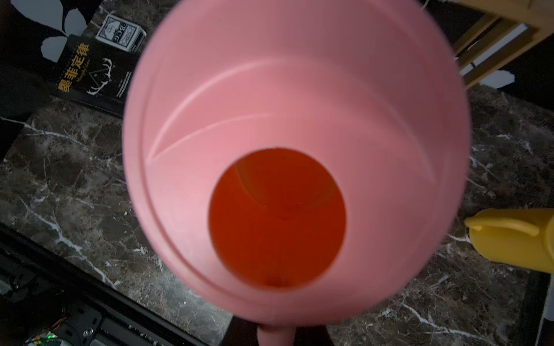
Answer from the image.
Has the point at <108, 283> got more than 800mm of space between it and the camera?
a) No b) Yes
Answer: a) No
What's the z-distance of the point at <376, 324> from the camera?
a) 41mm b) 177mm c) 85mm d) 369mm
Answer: d) 369mm
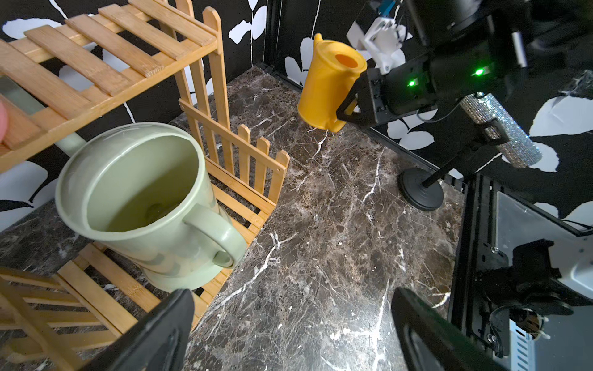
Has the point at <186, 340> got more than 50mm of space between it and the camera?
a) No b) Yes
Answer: b) Yes
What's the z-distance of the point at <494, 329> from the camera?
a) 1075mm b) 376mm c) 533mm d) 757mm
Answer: b) 376mm
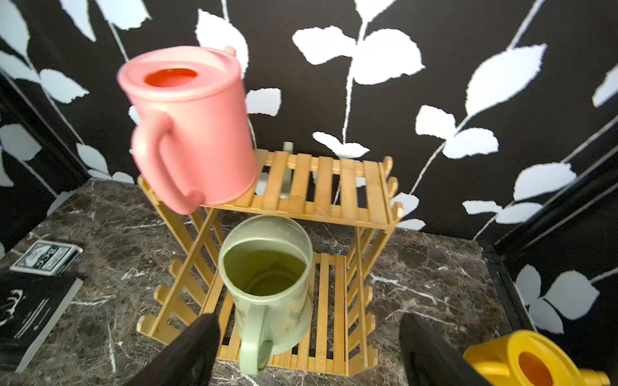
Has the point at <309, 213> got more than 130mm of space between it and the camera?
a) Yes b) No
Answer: a) Yes
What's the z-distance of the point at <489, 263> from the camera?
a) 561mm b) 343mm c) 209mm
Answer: a) 561mm
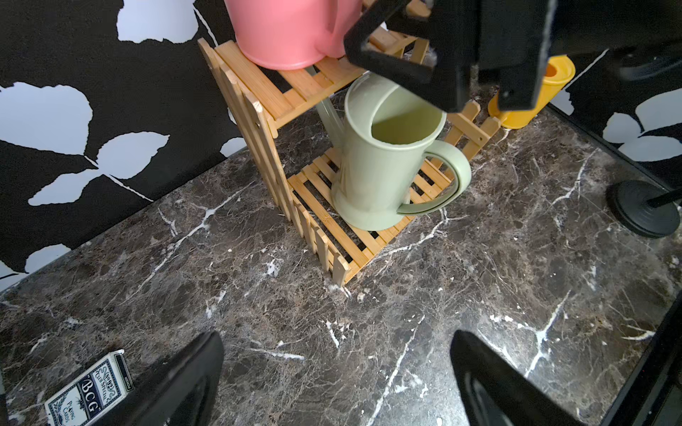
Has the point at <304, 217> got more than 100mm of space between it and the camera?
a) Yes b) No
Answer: a) Yes
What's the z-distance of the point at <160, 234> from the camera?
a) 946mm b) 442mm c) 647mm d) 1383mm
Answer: b) 442mm
